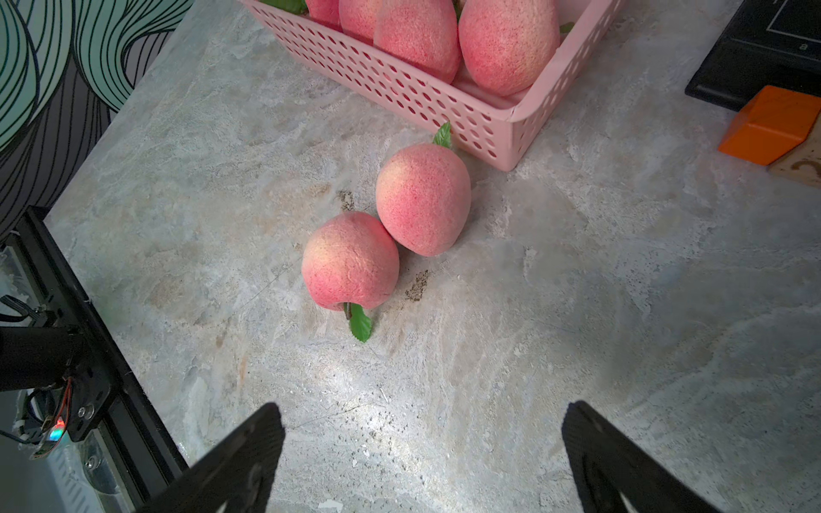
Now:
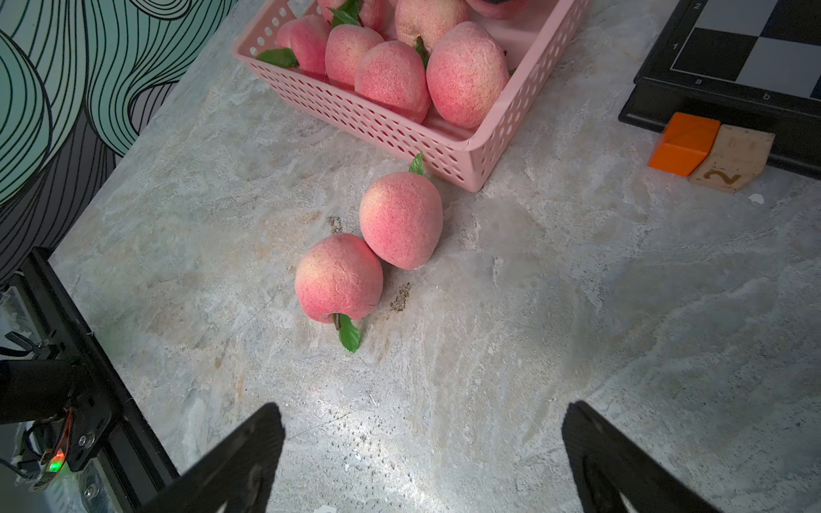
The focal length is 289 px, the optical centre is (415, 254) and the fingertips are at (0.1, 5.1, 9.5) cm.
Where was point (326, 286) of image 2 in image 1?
[337, 272]
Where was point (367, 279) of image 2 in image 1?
[383, 266]
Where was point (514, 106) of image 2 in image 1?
[567, 69]
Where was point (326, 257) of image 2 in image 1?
[338, 240]
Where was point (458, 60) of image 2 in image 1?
[502, 9]
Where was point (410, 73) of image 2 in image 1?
[441, 24]
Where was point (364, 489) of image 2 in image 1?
[373, 488]
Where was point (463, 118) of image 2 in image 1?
[500, 82]
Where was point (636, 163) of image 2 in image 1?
[703, 146]
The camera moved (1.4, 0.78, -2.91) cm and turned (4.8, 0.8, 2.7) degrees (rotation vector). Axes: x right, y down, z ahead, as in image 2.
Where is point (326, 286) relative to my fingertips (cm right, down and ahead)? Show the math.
Match in image 1: (337, 272)
Lens distortion: small, but non-square pixels can throw off triangulation
Estimated depth ≈ 22.6 cm
Right of the camera ≈ -7.0 cm
Down from the camera ≈ 2.3 cm
From the fingertips = (right, down, depth) − fingertips = (-7.0, 2.3, 22.6) − (0.1, 5.1, 9.5) = (-7.1, -2.8, 13.1) cm
Is that point where the fingertips would close? no
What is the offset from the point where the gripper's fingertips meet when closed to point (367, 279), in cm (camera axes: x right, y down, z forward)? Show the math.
Match in image 1: (383, 266)
Lens distortion: small
Corrected for the turn = (383, 266) rotated by (-4.8, -0.8, -2.7) degrees = (380, 292)
Parallax in x = 380 − 367 = 13 px
Pixels from centre = 380 − 415 = -35 px
Depth = (focal length × move right − pixels from centre × move ahead) ÷ parallax = (289 × 1.4 − (-35) × (-2.91)) ÷ 13 = (404.6 − 101.85) ÷ 13 = 302.75 ÷ 13 = 23.3 cm
Right of the camera = (x − centre x) × depth ÷ focal length = (367 − 415) × 23.3 ÷ 289 = -3.9 cm
Down from the camera = (y − centre y) × depth ÷ focal length = (279 − 254) × 23.3 ÷ 289 = 2.0 cm
From the fingertips = (right, down, depth) − fingertips = (-3.9, 2.0, 23.3) − (0.1, 5.1, 9.5) = (-4.0, -3.1, 13.8) cm
Is that point where the fingertips would close? no
